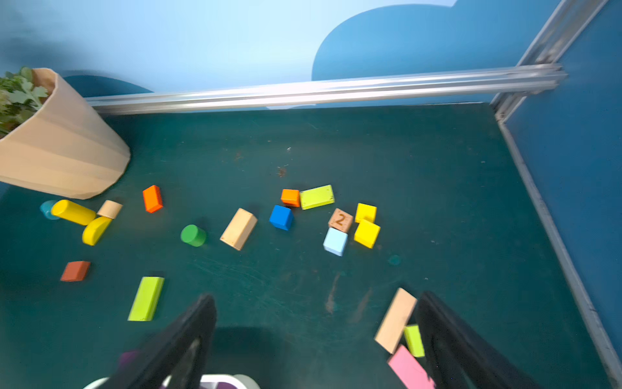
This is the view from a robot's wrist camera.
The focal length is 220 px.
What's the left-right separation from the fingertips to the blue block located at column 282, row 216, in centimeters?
5.2 left

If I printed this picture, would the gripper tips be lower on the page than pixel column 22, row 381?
no

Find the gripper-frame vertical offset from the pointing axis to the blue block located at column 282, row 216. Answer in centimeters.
12.8 down

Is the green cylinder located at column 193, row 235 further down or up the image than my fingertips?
up

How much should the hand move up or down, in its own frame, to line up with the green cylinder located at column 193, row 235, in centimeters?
15.9 down

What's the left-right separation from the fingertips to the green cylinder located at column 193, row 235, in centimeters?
21.0 left

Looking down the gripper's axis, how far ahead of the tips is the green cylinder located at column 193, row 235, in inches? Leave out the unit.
9.6

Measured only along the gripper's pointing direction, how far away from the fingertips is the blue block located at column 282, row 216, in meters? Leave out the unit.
0.256

